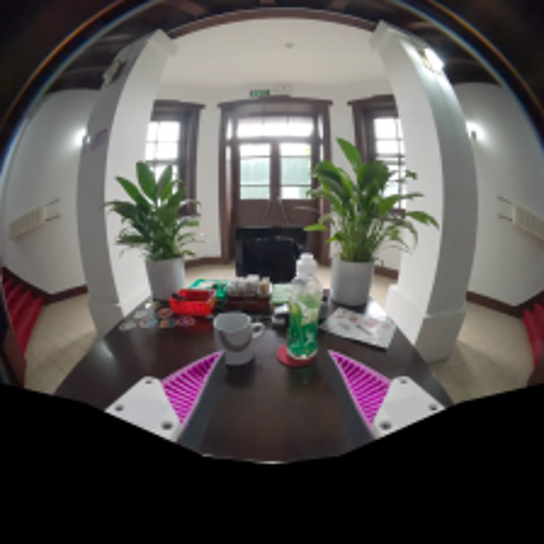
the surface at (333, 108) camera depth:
2649 millimetres
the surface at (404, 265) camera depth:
1380 millimetres
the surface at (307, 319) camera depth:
409 millimetres
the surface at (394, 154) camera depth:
2515 millimetres
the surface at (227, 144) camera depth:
3127 millimetres
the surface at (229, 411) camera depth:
307 millimetres
